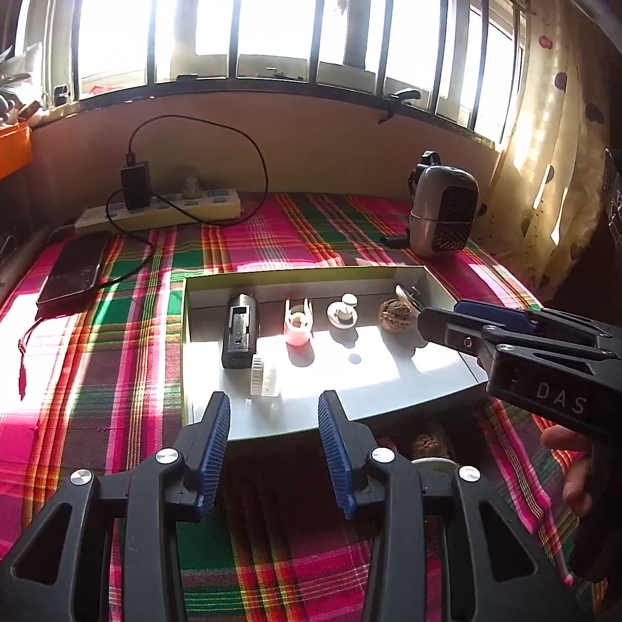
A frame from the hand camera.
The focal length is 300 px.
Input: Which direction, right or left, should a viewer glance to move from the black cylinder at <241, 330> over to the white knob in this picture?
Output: right
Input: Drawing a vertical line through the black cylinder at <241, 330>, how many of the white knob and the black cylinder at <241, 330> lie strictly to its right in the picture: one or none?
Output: one
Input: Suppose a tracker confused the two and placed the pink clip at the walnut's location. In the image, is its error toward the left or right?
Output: right
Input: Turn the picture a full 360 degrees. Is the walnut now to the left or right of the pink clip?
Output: right
